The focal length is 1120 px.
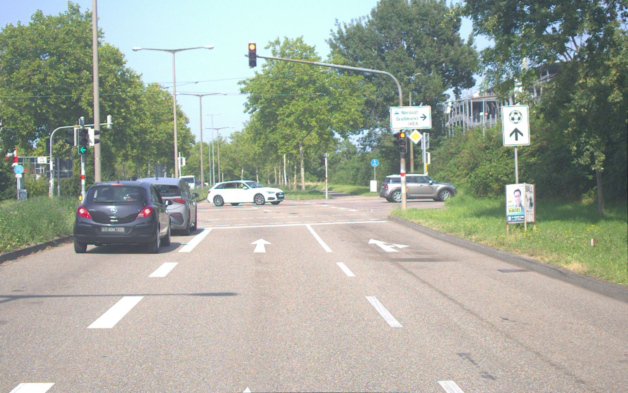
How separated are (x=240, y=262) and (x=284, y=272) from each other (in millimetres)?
2304

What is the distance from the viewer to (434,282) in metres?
16.7

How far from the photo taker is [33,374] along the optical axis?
8.82 m

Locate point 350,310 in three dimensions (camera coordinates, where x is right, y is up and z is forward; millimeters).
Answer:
(454, -1385, 13298)

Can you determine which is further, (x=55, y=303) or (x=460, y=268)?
(x=460, y=268)

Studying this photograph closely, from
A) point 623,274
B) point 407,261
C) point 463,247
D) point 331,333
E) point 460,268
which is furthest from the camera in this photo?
point 463,247

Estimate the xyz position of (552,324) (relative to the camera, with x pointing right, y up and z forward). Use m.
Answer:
(2.54, -1.38, 11.82)

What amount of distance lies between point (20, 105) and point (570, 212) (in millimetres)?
50681

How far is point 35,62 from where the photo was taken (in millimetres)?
74251

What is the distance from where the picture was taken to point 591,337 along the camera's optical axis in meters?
10.9

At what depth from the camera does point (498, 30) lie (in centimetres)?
2749

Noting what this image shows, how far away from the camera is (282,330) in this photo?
11501 millimetres

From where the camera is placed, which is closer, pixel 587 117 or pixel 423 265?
pixel 423 265

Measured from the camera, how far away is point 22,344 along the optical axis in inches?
411

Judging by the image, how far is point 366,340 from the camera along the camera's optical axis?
10724 millimetres

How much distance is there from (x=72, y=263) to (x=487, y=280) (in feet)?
24.7

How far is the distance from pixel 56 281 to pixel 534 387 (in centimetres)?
1010

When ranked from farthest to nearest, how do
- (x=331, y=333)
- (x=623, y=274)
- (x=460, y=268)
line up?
1. (x=460, y=268)
2. (x=623, y=274)
3. (x=331, y=333)

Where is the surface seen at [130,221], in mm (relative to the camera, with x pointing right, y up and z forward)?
(-3601, -576, 22185)

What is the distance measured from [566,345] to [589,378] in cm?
168

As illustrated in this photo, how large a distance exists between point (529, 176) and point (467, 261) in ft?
62.4

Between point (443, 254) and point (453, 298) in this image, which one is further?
point (443, 254)

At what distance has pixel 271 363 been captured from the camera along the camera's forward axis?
9536mm
